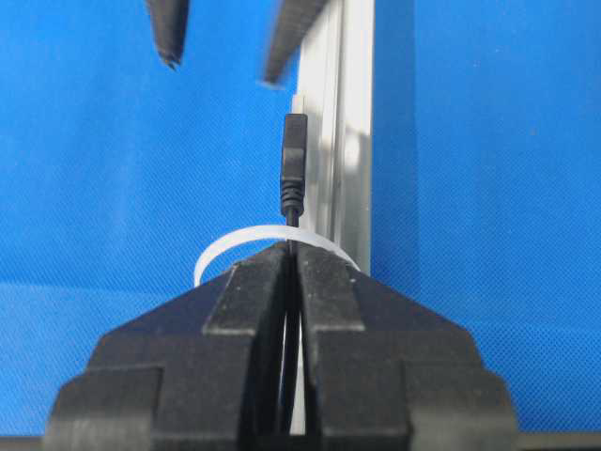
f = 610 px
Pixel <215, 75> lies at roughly 0.28 m from the camera.
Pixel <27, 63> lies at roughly 0.28 m from the camera.
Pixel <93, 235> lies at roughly 0.24 m from the camera.
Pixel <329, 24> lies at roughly 0.26 m from the camera.
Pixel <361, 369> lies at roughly 0.08 m from the camera.
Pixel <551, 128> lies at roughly 0.27 m from the camera.
